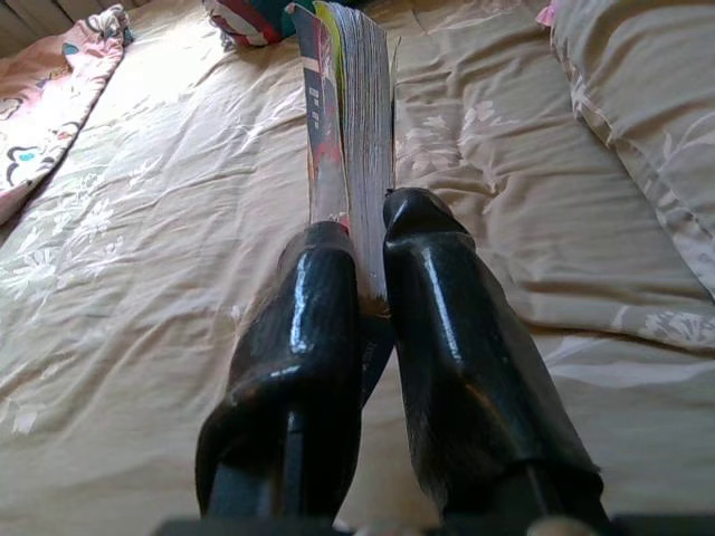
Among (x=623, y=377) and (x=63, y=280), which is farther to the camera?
(x=63, y=280)

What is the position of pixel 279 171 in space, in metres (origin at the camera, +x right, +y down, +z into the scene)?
(-0.095, -0.122, 0.578)

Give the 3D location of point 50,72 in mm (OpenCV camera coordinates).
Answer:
(-750, -481, 1097)

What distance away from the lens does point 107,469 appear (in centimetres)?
37.6

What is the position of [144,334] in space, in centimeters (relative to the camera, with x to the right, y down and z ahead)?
(-21.9, 7.3, 46.4)

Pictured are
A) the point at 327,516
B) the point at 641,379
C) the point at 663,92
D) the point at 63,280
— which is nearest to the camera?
the point at 327,516

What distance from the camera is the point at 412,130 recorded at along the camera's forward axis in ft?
1.769

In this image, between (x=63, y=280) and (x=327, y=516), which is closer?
(x=327, y=516)

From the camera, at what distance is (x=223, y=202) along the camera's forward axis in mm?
574

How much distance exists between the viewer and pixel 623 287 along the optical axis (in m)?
0.321

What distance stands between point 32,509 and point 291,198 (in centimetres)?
38.3

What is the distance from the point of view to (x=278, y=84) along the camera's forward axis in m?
0.725

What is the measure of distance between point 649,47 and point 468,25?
1.095 feet

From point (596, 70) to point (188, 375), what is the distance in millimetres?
476

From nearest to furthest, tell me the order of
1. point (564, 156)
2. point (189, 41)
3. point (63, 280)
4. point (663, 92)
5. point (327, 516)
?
1. point (327, 516)
2. point (663, 92)
3. point (564, 156)
4. point (63, 280)
5. point (189, 41)

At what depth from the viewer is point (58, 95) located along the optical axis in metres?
0.984

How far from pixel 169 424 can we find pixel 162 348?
0.282 feet

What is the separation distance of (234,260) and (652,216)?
1.325ft

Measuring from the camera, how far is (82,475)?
1.252 ft

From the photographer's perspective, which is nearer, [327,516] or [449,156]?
[327,516]

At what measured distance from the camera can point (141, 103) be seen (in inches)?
33.73

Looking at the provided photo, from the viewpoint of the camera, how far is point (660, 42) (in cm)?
35.2

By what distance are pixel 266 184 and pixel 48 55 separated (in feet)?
3.261
